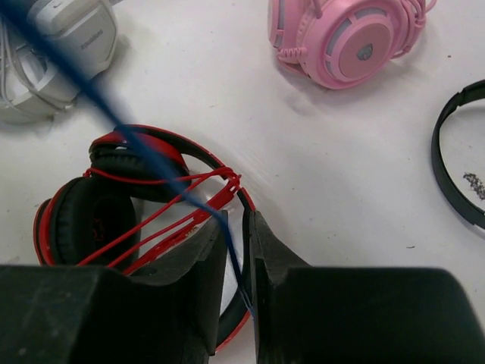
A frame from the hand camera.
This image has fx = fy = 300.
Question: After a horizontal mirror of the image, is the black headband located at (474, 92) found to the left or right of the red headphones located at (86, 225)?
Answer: left

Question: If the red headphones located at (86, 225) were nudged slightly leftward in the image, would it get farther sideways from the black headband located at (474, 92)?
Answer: yes

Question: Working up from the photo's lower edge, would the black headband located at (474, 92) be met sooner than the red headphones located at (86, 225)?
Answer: no

